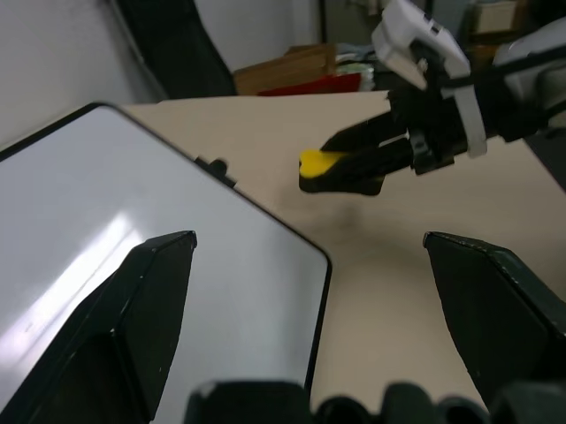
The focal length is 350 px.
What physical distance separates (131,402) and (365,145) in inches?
10.12

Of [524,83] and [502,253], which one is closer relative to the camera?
[502,253]

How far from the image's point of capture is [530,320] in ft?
0.20

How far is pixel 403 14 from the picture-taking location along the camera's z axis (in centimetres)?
18.9

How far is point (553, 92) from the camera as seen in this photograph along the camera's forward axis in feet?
0.66

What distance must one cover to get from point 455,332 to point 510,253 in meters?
0.03

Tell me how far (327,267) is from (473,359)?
0.21 metres

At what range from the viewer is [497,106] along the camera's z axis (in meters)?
0.21

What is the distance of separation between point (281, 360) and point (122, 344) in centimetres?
16.4

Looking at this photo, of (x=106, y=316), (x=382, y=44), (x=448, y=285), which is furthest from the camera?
(x=382, y=44)

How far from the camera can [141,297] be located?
0.07 metres

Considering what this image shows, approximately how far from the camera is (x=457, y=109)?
21.4 cm

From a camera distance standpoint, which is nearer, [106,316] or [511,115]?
[106,316]

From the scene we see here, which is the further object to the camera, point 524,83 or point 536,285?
point 524,83

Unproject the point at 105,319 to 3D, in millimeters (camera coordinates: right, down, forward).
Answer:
(-30, 18, 59)

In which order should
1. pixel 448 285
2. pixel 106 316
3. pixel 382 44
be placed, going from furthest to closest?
pixel 382 44, pixel 448 285, pixel 106 316

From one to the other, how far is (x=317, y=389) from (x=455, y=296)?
5.88 inches

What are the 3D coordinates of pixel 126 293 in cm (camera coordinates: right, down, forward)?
(-2.9, 1.5, 6.4)

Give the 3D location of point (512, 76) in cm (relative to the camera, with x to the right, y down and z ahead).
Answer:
(13.6, -8.1, 20.3)

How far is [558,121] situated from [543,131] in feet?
0.04

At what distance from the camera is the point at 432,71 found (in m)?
0.20

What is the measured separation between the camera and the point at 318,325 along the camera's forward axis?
243 mm

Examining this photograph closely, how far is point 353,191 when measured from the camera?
0.892ft
